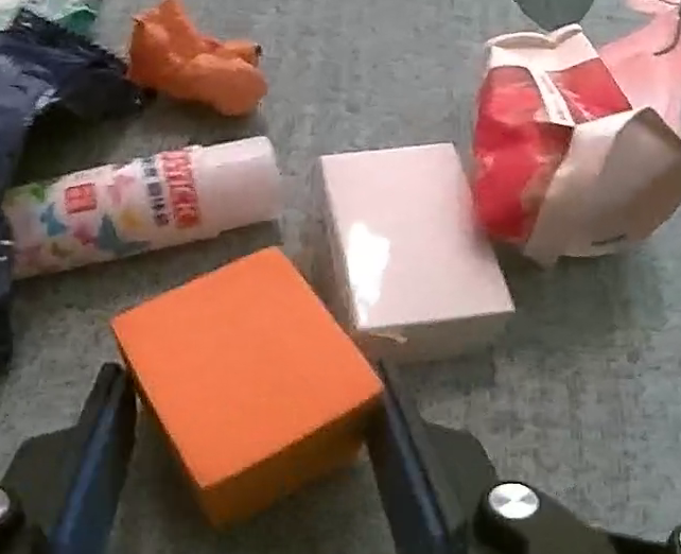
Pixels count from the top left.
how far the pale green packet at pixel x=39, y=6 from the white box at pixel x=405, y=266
Estimated: 0.160m.

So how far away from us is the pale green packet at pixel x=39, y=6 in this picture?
Estimated at 0.197m.

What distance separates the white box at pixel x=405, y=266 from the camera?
The camera is 0.141m from the white box at pixel x=405, y=266.

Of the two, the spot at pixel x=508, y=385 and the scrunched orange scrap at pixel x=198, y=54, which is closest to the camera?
The spot at pixel x=508, y=385 is closest.

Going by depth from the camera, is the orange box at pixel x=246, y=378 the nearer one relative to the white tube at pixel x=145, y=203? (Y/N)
Y

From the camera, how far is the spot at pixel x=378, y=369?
Close to 0.115m.

